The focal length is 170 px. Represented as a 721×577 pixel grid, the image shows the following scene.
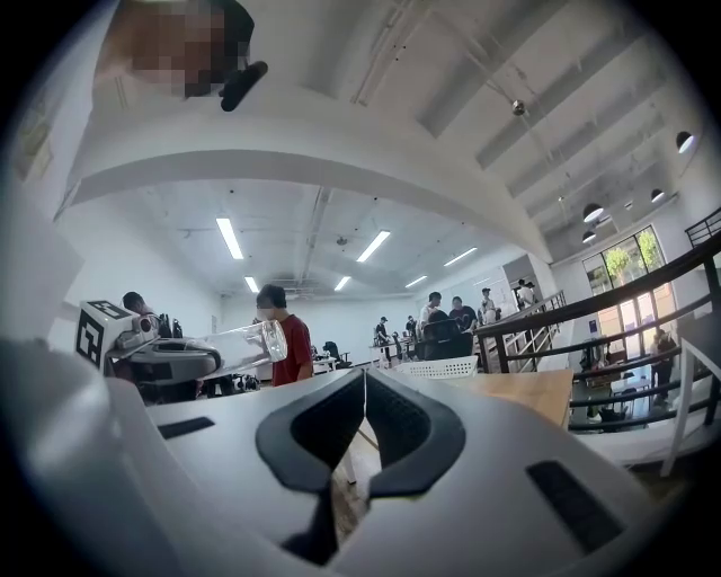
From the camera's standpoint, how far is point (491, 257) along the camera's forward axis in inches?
181.24

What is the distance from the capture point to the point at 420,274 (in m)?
6.859

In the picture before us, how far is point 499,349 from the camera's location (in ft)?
3.145

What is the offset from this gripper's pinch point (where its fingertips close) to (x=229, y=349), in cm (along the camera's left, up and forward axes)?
(15.5, -2.3, 6.0)

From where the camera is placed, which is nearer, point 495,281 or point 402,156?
point 402,156

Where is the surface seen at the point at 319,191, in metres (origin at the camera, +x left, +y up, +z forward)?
(0.727, 1.548, 2.492)

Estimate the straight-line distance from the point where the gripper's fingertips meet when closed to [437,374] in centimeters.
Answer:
72.3

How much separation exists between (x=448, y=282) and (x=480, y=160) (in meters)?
4.215

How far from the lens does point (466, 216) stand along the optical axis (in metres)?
1.661

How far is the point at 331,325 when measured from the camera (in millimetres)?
6174

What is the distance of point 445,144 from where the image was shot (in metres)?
2.146

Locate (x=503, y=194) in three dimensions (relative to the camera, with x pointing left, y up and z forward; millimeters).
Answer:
(-2981, 1995, 2807)

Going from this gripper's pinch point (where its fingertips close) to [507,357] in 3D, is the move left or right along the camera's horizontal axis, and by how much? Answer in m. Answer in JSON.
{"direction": "right", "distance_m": 0.973}

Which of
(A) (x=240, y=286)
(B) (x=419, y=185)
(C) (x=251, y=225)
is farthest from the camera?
(A) (x=240, y=286)

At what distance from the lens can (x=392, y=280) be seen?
7545 millimetres

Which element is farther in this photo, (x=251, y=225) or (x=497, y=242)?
(x=497, y=242)

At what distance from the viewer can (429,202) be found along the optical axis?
140.2cm

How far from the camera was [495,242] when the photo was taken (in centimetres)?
449.1

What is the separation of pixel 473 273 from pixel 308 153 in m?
5.842

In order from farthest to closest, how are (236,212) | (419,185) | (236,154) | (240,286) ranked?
(240,286)
(236,212)
(419,185)
(236,154)

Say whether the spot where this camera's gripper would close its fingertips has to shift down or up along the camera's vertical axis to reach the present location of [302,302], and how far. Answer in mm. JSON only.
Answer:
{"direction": "down", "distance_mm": 524}

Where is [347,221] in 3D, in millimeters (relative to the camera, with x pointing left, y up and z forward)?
(382, 1481, 3698)

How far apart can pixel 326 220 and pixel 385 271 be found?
11.917ft

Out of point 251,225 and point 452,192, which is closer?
point 452,192

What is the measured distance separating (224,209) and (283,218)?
108.9cm

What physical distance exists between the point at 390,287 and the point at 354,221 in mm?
4077

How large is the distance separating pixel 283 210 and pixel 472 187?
3.071 metres
